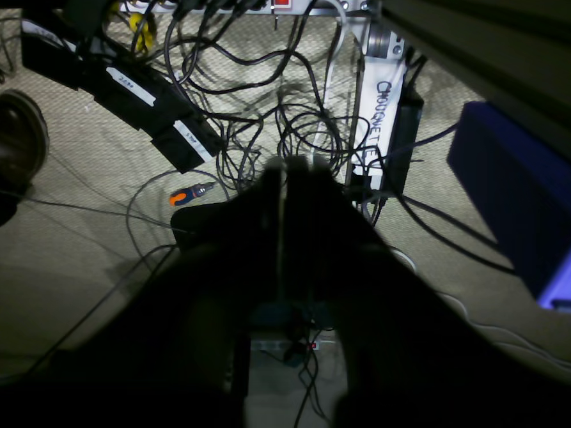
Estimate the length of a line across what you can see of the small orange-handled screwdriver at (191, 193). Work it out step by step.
Physical span ~ 11.8 cm
Opposite edges: (169, 201), (214, 186)
Span in the image = sqrt((214 - 169)**2 + (201 - 186)**2) = 47 px
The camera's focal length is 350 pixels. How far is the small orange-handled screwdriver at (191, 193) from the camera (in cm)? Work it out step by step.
Depth = focal length * physical span / span in the image = 350 * 11.8 / 47 = 87.9 cm
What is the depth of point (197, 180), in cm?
79.9
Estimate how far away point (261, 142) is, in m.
0.753
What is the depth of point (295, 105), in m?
0.703
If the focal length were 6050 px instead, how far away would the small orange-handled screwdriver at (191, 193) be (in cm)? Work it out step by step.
Depth = focal length * physical span / span in the image = 6050 * 11.8 / 47 = 1518.9 cm
